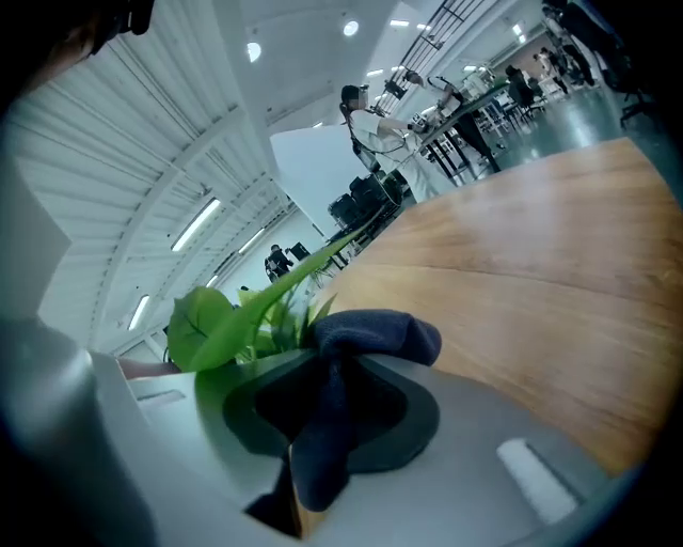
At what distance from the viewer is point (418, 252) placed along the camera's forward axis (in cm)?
41.6

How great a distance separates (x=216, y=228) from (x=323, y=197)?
2.579 metres

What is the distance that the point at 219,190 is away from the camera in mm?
2501

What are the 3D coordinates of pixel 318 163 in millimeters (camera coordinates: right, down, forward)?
(-471, -2510, 3489)

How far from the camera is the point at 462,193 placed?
469mm

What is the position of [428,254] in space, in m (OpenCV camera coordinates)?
(0.226, -0.033, 0.372)

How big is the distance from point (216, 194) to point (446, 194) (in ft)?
11.761

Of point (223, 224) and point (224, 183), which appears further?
point (223, 224)

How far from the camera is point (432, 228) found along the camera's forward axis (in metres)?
0.464

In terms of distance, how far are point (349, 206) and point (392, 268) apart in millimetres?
3056

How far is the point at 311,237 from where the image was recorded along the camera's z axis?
5.007 meters

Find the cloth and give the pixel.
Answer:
(368, 334)

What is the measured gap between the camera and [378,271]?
1.689 ft

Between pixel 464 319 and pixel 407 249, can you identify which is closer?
pixel 464 319

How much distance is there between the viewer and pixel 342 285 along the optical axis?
26.41 inches

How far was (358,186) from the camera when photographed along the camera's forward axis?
315.8cm

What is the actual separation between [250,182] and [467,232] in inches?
158.25

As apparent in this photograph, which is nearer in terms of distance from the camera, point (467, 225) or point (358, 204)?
point (467, 225)
